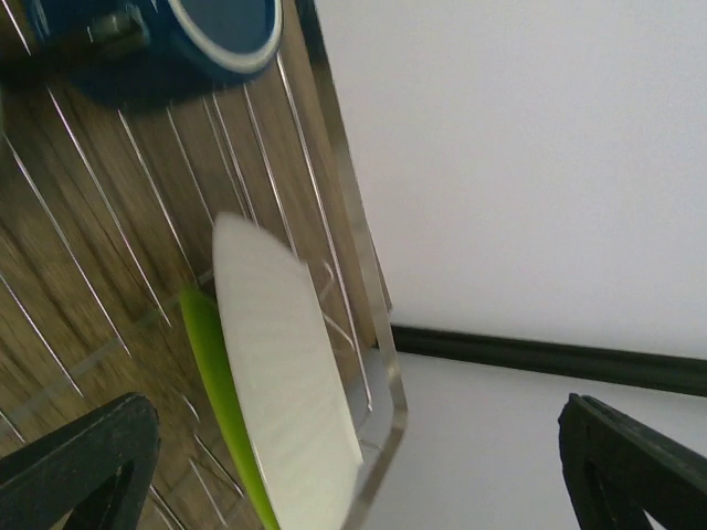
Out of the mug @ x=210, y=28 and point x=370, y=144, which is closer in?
mug @ x=210, y=28
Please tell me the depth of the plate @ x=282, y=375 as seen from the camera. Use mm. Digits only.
189
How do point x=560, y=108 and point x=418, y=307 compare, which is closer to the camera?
point x=560, y=108
